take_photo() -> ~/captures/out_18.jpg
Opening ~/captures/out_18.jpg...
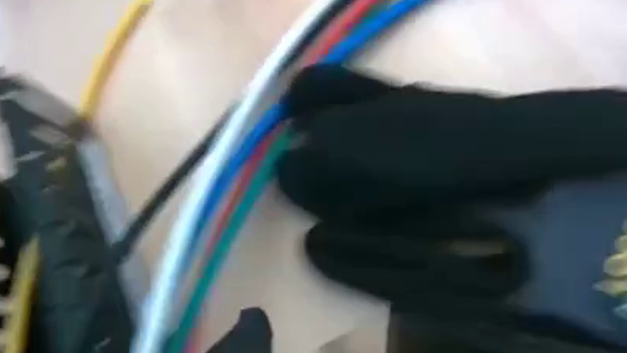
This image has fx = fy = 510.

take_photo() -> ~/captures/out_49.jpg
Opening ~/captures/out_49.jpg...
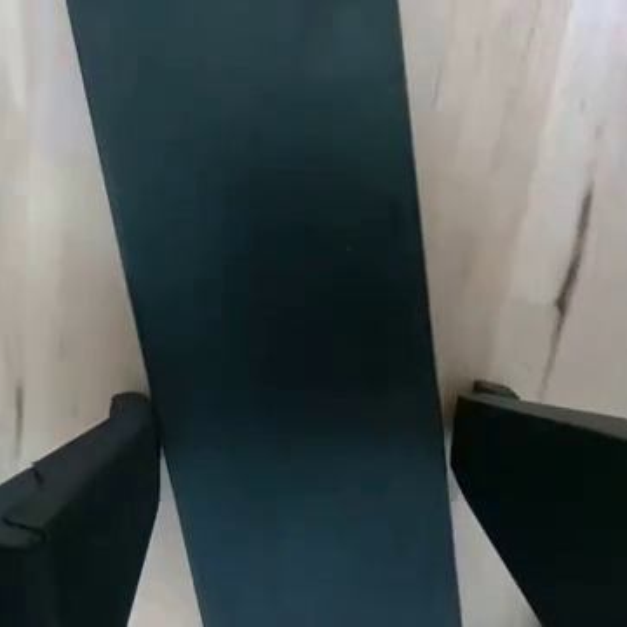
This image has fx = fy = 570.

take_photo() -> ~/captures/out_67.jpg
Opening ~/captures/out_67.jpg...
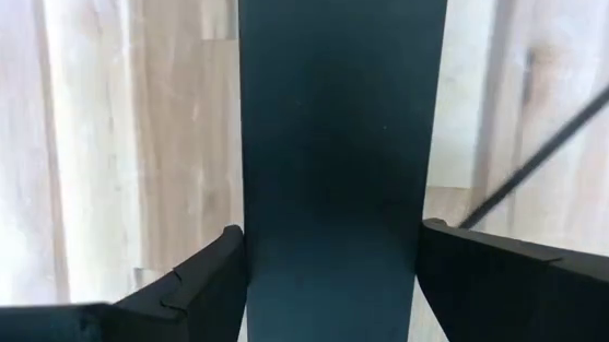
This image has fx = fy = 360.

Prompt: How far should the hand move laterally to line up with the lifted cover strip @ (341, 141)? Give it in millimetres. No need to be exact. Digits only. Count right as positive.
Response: +1

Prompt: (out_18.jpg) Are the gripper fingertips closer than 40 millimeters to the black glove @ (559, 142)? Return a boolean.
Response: false

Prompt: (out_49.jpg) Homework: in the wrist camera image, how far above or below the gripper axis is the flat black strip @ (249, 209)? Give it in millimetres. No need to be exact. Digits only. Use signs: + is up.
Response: +40

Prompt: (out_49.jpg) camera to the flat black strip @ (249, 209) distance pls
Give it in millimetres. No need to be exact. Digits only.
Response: 91

